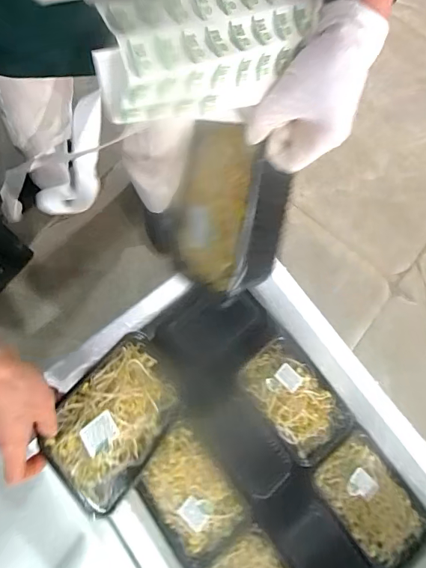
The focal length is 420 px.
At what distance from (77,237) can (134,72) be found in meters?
0.94

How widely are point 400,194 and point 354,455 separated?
0.80 meters

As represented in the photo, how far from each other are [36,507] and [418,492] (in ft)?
1.90

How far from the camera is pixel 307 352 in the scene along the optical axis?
2.559 feet

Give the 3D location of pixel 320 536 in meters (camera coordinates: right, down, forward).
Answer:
(0.160, 0.382, 0.756)

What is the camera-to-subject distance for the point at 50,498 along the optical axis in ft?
1.79

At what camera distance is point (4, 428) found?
0.38 m

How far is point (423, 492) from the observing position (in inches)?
29.39

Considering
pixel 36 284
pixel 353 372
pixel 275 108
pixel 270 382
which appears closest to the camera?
pixel 275 108

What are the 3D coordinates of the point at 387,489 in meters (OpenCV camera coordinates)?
(0.275, 0.320, 0.781)

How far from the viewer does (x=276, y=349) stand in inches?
31.08

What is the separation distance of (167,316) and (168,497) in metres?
0.28

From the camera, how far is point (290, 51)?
0.30 metres

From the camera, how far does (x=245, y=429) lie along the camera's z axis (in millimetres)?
766

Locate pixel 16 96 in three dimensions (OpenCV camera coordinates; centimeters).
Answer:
(-31.6, -30.1, 60.5)

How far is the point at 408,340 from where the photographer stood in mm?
1266

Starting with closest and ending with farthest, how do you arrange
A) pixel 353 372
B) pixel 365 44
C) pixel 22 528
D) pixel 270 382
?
pixel 365 44, pixel 22 528, pixel 353 372, pixel 270 382

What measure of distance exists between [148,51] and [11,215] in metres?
0.86

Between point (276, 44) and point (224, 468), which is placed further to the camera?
point (224, 468)

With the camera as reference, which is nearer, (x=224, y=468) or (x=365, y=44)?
(x=365, y=44)

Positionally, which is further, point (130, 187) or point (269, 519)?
point (130, 187)

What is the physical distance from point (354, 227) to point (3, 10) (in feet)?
3.53

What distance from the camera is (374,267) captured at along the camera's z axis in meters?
1.28
